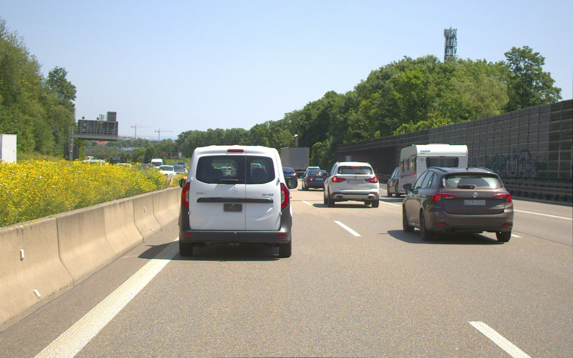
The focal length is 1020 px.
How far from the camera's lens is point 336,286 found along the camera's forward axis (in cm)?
1276

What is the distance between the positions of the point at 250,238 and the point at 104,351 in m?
6.84

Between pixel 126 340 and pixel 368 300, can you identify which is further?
pixel 368 300

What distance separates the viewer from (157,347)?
8497mm

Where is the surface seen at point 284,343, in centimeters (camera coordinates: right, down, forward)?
(0, 143, 879)

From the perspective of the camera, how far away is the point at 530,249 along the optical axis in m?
18.9

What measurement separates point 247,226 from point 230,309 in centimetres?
449

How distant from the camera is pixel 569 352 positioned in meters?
8.51

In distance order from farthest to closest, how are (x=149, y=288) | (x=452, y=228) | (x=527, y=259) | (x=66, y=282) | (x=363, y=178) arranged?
1. (x=363, y=178)
2. (x=452, y=228)
3. (x=527, y=259)
4. (x=149, y=288)
5. (x=66, y=282)

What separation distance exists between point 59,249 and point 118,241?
4.15m

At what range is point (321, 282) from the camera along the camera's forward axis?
13202 millimetres

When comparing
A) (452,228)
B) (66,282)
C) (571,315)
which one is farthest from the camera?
(452,228)

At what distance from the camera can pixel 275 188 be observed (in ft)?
49.7

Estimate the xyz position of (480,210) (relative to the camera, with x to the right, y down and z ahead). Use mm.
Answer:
(3644, 652, 19023)

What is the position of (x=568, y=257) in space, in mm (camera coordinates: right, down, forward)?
(4828, 1384, 17363)

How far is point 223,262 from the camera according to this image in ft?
51.5

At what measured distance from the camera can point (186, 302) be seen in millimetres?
11147

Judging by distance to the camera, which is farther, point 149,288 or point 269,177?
point 269,177

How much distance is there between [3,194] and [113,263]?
3844 millimetres

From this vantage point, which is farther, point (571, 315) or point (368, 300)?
point (368, 300)

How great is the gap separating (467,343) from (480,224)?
34.0 feet

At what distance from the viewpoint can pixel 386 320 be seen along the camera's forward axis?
10052 mm

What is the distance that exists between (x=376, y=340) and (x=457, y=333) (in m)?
0.88
